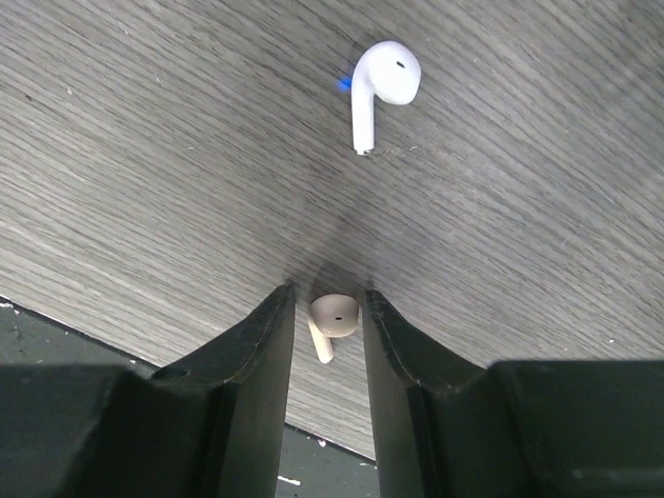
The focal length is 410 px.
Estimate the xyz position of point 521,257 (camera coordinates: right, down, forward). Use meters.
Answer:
(0.068, 0.003, 0.146)

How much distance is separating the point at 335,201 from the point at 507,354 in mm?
96

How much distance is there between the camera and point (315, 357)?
0.164m

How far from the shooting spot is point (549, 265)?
148mm

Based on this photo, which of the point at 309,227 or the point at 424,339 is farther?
the point at 309,227

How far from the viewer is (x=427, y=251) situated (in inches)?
5.69

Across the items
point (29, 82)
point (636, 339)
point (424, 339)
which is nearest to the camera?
point (424, 339)

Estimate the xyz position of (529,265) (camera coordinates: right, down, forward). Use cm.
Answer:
(7.2, 0.6, 14.8)

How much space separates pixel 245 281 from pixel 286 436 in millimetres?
80

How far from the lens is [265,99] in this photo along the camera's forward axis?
12.2 centimetres

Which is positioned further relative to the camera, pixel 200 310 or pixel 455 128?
pixel 200 310

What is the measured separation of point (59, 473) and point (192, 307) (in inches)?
4.98

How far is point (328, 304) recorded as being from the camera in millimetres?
149

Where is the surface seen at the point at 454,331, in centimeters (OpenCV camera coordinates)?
(4.8, 3.2, 16.0)

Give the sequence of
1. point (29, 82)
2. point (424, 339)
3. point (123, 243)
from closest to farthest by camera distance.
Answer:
point (424, 339) → point (29, 82) → point (123, 243)

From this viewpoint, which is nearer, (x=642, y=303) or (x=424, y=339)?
(x=424, y=339)

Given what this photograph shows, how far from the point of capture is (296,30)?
0.374ft

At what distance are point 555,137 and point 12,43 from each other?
16.1 cm

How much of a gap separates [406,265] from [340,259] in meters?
0.024

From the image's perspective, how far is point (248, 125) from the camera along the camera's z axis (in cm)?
12.5

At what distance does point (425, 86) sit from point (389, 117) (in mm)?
13

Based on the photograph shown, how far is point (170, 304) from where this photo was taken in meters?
0.152

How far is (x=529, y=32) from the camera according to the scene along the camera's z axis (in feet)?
0.378
